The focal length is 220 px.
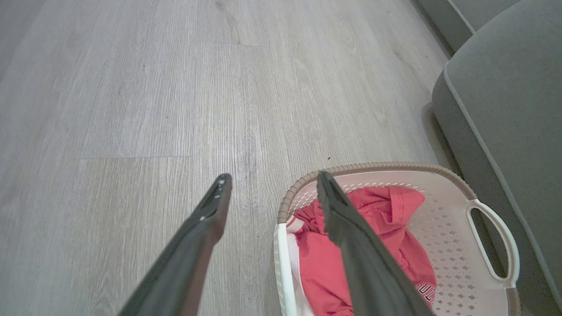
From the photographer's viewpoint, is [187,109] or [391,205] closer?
[391,205]

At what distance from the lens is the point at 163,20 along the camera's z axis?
20.84 inches

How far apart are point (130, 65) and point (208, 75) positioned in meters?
0.17

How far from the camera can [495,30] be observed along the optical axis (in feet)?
1.25

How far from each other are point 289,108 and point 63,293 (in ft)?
1.61

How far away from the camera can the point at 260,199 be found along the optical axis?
38.7cm

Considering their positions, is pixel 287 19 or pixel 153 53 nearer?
pixel 153 53

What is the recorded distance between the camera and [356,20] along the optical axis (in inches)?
28.16

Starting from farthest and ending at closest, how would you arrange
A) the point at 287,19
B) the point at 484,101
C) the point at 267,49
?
the point at 287,19 → the point at 267,49 → the point at 484,101

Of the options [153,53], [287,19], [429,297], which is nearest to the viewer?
[429,297]

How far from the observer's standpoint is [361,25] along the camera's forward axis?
710 millimetres

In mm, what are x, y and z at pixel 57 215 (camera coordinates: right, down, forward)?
(-343, 103, 313)

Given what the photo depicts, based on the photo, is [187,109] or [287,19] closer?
[187,109]

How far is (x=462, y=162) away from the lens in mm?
453

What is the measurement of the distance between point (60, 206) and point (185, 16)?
0.51m

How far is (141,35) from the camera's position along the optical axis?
49.4cm

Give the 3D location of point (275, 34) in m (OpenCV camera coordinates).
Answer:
(-0.011, -0.326, 0.596)

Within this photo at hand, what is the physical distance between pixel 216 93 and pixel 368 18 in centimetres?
62.2

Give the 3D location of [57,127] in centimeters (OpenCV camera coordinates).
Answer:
(-39.9, -3.9, 36.8)

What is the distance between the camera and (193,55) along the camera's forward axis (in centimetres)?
50.2

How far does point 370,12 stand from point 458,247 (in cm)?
78.9

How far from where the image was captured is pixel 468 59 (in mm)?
423

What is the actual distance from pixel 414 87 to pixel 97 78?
0.80 m
